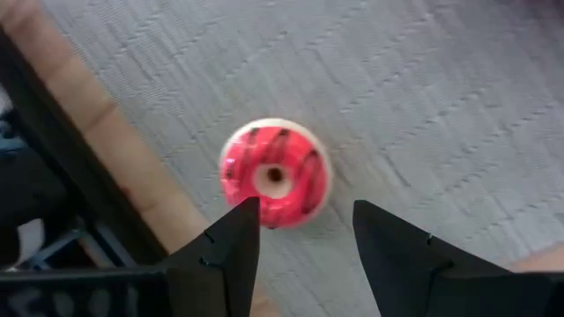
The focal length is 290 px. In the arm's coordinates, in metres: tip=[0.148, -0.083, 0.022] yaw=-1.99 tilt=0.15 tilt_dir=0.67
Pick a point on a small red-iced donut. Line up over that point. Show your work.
Small red-iced donut: pixel (275, 173)
Where the gripper would land: (312, 197)
Offset right in the image ≈ -0.017 m
Offset up in the image ≈ 0.008 m
Image right, in the arm's axes = (cos(yaw), sin(yaw)) = (cos(-1.99), sin(-1.99)) = (-0.407, -0.913)
Image up, in the arm's axes = (-sin(yaw), cos(yaw)) = (0.913, -0.407)
Move = offset right × image right + offset up × image up = -0.017 × (-0.407, -0.913) + 0.008 × (0.913, -0.407) = (0.014, 0.012) m
Goal = tip + move = (0.148, -0.083) + (0.014, 0.012) = (0.162, -0.071) m
Length of the move = √(0.014² + 0.012²) = 0.018 m
Lined up before the move (within 0.02 m)? 0.018 < 0.02, so yes
